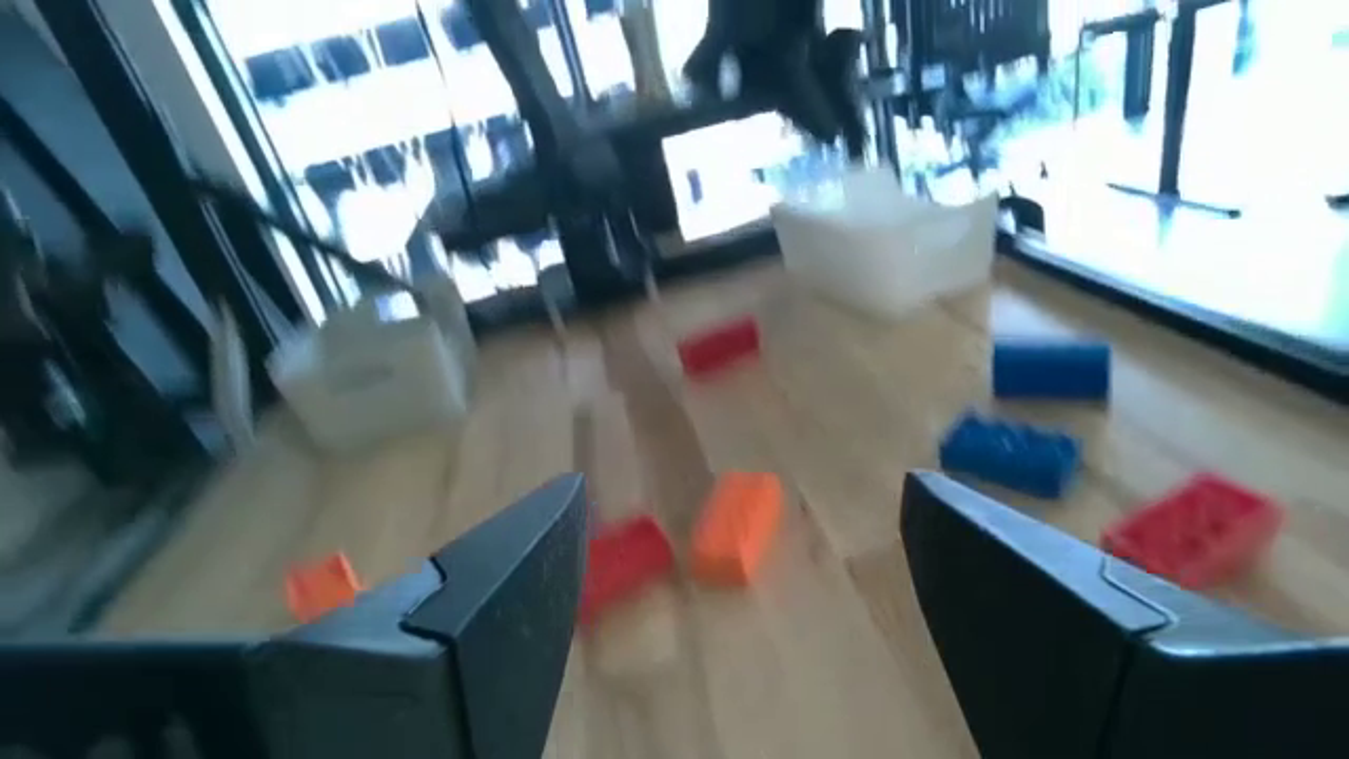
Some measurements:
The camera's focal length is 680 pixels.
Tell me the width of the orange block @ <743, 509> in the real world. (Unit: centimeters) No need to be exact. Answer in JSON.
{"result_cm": 4}
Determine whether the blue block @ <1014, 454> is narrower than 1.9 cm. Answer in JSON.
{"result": false}
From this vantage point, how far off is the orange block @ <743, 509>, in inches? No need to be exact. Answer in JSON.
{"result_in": 14}
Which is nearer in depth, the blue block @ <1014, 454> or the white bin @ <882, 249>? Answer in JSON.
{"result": "blue block"}
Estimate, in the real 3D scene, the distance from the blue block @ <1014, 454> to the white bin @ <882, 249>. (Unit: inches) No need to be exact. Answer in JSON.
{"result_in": 9}
